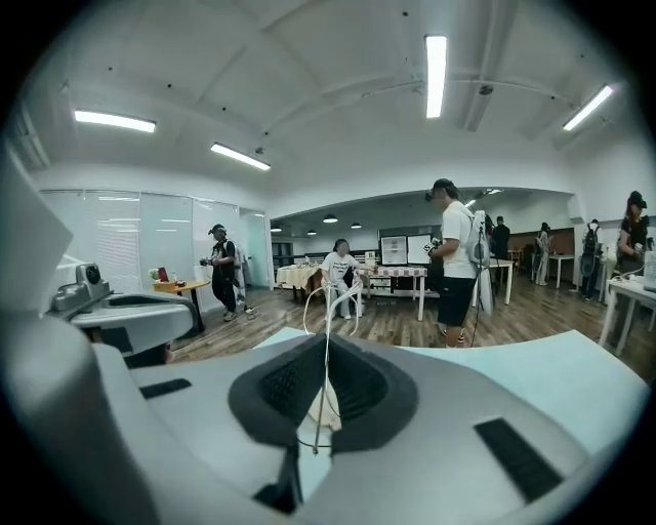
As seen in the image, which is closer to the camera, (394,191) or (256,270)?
(394,191)

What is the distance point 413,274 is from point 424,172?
2105 millimetres

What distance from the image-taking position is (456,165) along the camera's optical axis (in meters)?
2.15

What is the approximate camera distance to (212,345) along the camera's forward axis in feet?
5.19

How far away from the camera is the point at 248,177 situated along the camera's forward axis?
3.63m

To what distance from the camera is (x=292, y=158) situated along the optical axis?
360.5cm

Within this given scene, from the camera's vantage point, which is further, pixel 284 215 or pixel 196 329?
pixel 284 215

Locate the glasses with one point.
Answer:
(329,300)

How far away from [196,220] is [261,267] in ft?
7.12

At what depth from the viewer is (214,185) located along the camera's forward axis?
2871 millimetres

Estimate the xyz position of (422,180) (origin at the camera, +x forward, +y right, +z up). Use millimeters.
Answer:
(2496, 1839, 1525)

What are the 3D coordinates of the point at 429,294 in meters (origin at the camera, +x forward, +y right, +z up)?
(2.491, 1.885, -0.625)

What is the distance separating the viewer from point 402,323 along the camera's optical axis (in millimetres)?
1905

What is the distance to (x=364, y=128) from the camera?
106.22 inches

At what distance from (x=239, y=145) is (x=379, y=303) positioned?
4429mm

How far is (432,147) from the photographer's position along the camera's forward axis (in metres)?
2.29

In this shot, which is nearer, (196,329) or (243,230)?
(196,329)

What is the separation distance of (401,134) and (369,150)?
751 mm
